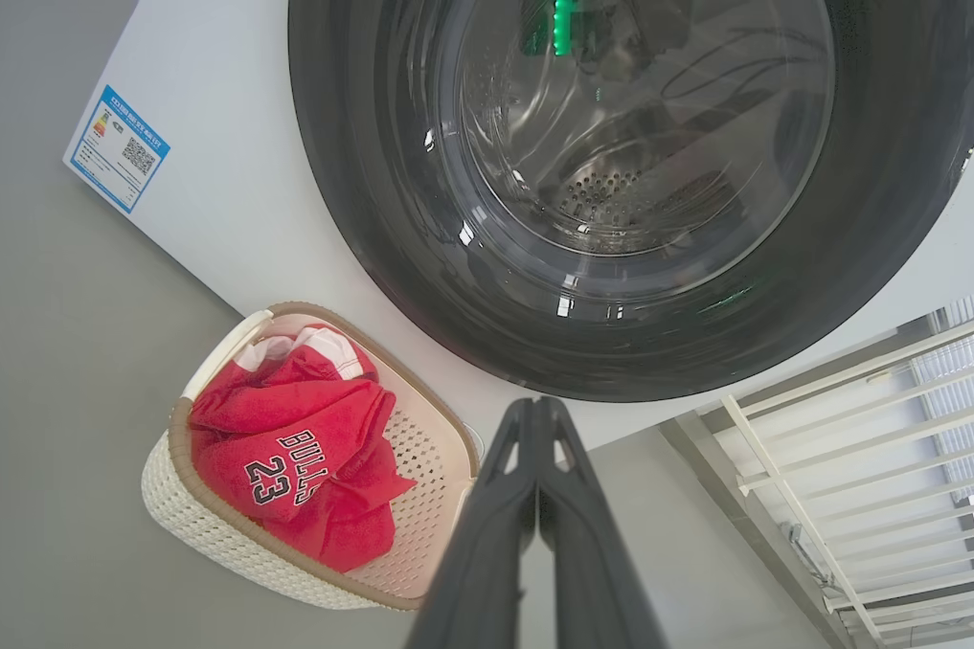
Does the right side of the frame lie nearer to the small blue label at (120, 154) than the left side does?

no

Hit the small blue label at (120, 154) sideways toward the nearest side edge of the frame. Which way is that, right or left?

left

